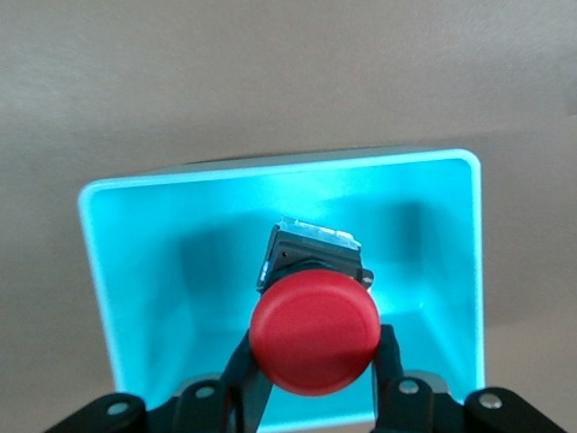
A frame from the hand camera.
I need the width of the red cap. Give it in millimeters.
38 mm.
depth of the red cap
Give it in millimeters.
134 mm.
